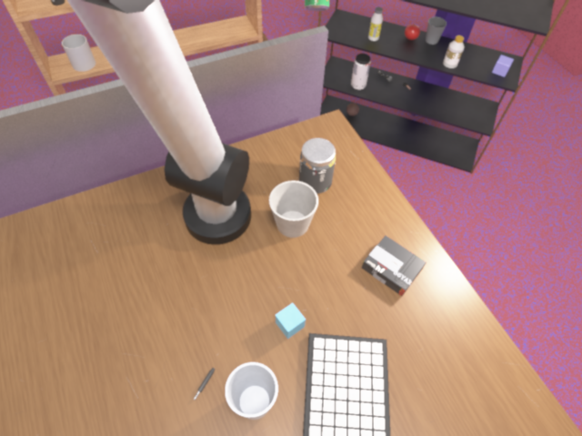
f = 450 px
| the cup located at (251, 390) depth from viewpoint | 70.0 cm. |
| further back: the spot at (524, 275) or the spot at (412, 262) | The spot at (524, 275). |
| the box located at (393, 265) depth (from camera) | 80.0 cm. |
| the box located at (393, 265) → the jar located at (317, 164) length | 23.3 cm. |
| the jar located at (317, 164) depth (from camera) | 84.2 cm. |
